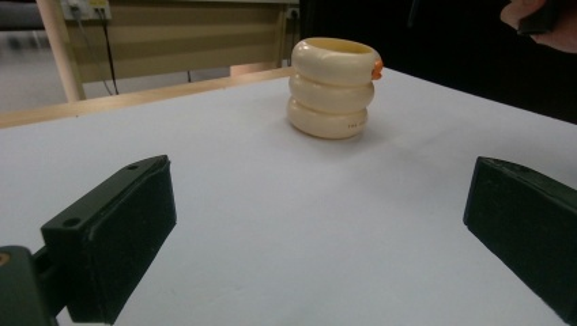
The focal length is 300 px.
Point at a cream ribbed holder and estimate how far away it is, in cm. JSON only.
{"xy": [332, 87], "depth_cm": 31.7}
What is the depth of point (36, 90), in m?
2.028
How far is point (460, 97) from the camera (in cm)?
53.3
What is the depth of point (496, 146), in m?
0.380
